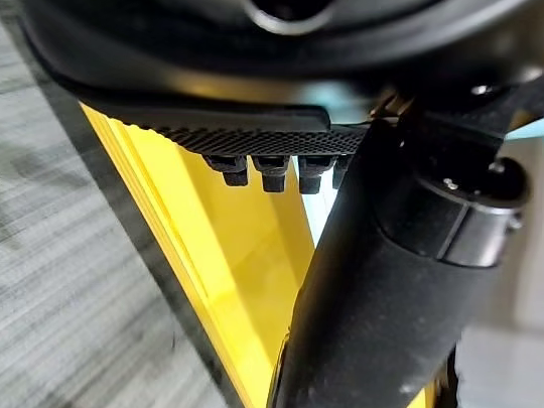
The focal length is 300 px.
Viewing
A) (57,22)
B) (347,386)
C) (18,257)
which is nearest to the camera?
(57,22)

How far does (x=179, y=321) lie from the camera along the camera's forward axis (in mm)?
783

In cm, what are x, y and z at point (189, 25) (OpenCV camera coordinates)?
(-1.2, -2.6, 4.8)

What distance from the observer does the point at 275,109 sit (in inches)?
2.40

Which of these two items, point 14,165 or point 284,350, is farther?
point 14,165

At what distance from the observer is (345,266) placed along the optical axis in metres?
0.061

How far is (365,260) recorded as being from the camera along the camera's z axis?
0.190ft

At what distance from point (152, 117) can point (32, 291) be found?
2.113ft

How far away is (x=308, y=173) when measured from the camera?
0.155 meters

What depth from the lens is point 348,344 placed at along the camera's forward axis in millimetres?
66

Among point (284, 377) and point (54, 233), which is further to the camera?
point (54, 233)

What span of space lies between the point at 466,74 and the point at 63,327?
720mm

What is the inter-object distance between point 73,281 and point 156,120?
659 millimetres

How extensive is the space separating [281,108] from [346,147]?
0.126 feet

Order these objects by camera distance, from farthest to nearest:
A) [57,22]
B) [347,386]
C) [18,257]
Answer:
1. [18,257]
2. [347,386]
3. [57,22]

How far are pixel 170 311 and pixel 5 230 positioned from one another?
36.7cm

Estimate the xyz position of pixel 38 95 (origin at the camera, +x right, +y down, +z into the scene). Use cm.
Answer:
(-40.3, -18.8, 57.7)

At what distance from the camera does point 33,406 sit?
542 millimetres

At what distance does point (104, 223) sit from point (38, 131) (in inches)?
7.60

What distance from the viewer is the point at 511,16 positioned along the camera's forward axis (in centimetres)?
4.1

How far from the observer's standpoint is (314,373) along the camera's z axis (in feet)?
0.241

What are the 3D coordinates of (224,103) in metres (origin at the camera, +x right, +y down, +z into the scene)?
(-0.009, -0.019, 0.060)

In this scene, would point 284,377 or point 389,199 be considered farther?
point 284,377
